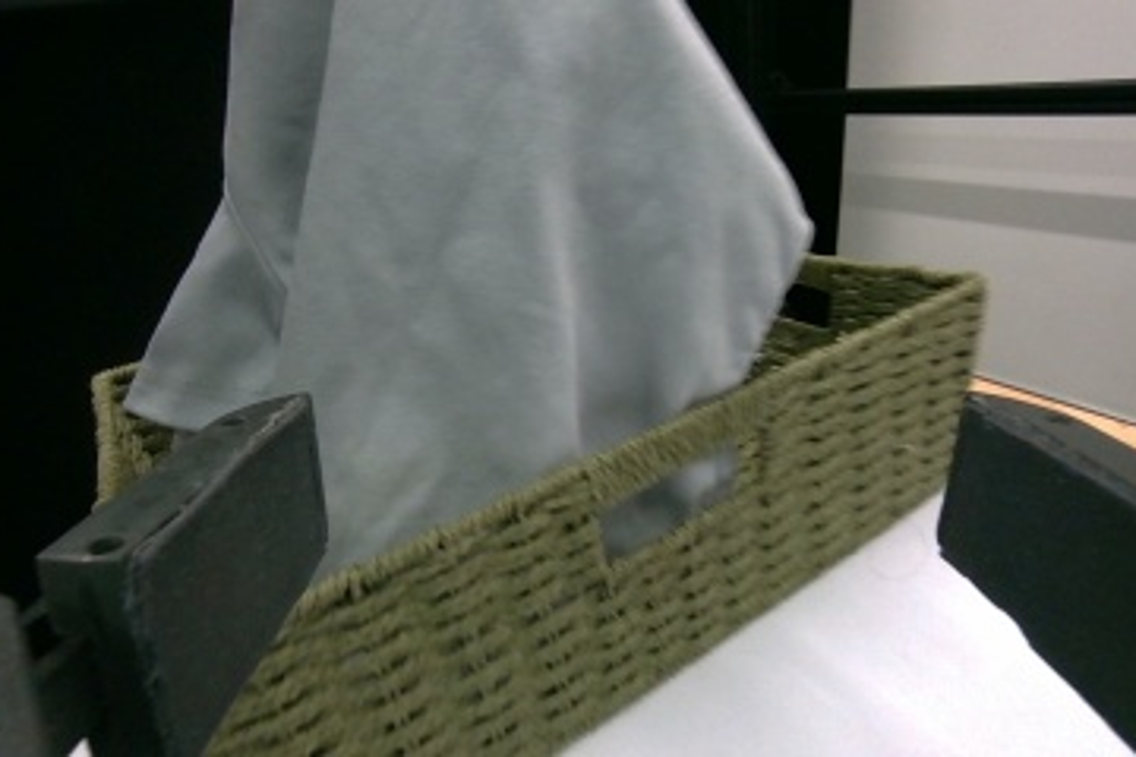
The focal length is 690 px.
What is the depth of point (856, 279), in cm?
38.0
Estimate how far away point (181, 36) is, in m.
0.697
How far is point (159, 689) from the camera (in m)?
0.062
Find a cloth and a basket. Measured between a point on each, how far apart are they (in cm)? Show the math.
Cloth: at (497, 260), depth ≈ 21.3 cm
Basket: at (478, 641), depth ≈ 22.6 cm
Gap in the image plane ≈ 12.4 cm
Depth gap = 22.6 − 21.3 = 1.3 cm
Distance = √(gap in the image plane² + depth gap²) = √(12.4² + 1.3²) = 12.5 cm
